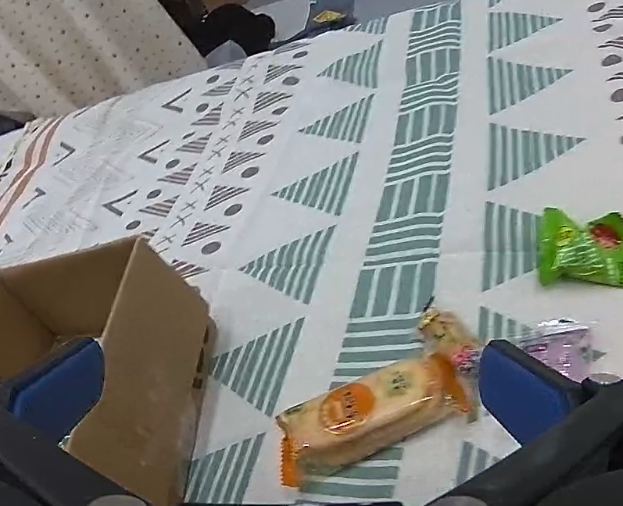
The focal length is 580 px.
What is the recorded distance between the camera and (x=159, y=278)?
34.1 cm

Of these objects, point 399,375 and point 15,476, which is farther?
point 399,375

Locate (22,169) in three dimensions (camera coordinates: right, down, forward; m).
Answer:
(-0.426, -0.118, 0.779)

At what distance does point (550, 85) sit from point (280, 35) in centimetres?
144.3

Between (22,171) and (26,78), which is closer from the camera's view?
(22,171)

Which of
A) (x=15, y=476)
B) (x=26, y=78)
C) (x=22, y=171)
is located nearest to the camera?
(x=15, y=476)

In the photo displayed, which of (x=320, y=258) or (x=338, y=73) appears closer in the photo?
(x=320, y=258)

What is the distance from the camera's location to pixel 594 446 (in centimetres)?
7.1

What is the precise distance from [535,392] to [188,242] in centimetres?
40.7

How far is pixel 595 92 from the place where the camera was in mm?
384

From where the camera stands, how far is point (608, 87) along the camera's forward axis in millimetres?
381

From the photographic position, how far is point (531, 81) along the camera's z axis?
428mm

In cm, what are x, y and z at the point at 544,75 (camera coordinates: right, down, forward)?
(18.8, -13.9, 42.5)

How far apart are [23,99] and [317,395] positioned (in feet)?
2.720

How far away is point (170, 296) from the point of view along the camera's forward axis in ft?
1.138

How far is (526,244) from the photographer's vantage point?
0.336 metres

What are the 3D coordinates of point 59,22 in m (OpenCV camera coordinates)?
(-0.434, -0.392, 0.880)

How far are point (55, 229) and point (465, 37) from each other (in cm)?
47.8

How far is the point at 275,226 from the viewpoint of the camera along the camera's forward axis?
0.451 m

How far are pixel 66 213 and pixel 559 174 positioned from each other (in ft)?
1.702

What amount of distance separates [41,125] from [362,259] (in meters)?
0.668

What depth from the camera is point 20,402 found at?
0.310 feet

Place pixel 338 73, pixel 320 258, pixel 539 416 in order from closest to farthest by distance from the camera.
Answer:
1. pixel 539 416
2. pixel 320 258
3. pixel 338 73
